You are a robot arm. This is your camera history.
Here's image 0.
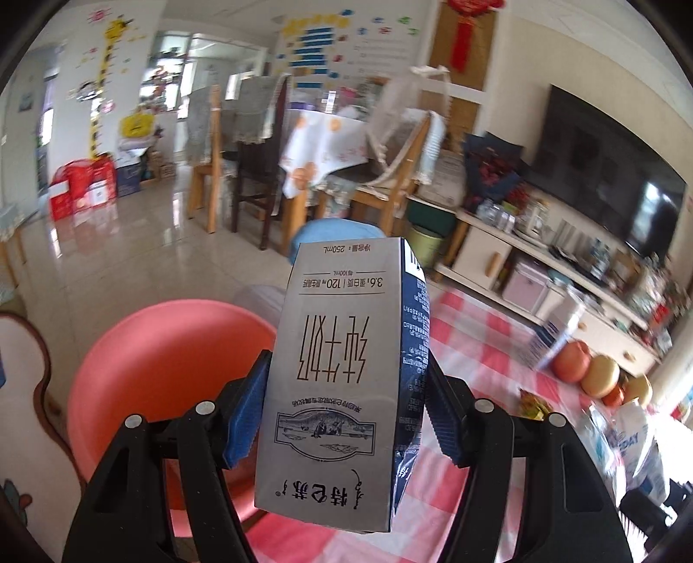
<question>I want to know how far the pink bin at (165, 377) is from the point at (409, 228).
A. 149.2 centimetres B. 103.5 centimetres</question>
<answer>A</answer>
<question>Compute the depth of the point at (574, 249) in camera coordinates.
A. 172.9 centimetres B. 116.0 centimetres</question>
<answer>B</answer>
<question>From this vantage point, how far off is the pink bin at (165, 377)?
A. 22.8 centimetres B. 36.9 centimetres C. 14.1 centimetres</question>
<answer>A</answer>
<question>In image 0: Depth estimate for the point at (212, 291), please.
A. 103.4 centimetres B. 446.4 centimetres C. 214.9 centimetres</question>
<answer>A</answer>
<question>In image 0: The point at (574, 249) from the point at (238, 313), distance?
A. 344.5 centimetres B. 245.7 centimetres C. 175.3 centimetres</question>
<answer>C</answer>
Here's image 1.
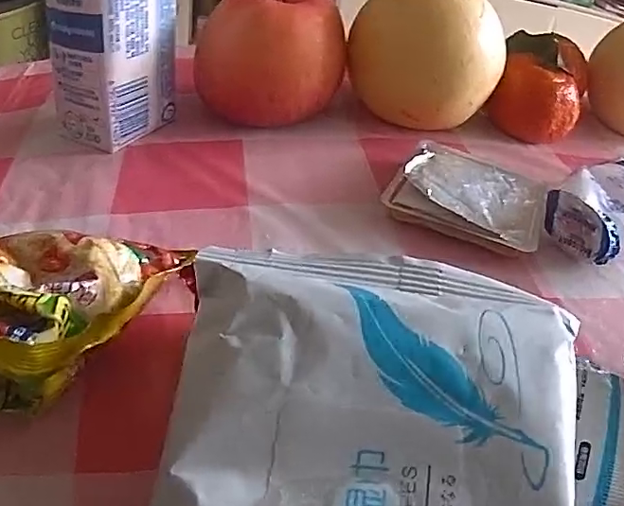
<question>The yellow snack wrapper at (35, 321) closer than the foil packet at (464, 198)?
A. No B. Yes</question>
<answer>B</answer>
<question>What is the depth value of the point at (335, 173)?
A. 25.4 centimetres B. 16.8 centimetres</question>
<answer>A</answer>
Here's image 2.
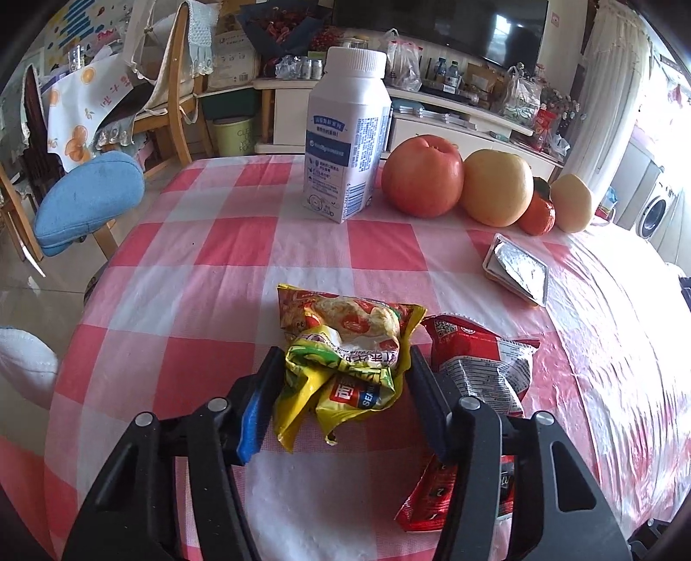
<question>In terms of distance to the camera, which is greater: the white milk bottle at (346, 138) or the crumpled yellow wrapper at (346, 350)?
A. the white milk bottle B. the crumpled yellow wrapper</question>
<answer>A</answer>
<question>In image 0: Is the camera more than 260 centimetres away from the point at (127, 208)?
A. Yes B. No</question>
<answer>B</answer>
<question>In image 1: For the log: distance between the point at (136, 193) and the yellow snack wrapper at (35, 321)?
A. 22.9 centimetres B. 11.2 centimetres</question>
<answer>B</answer>
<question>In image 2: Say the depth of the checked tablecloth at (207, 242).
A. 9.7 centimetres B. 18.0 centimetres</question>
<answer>B</answer>
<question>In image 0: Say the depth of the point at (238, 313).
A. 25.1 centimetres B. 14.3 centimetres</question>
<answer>A</answer>
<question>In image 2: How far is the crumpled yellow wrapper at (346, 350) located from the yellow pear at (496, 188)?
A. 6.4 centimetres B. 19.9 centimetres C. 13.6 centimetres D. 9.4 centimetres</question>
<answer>B</answer>
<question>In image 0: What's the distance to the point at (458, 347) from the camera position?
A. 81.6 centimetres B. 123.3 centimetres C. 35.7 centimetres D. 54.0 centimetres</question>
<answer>C</answer>
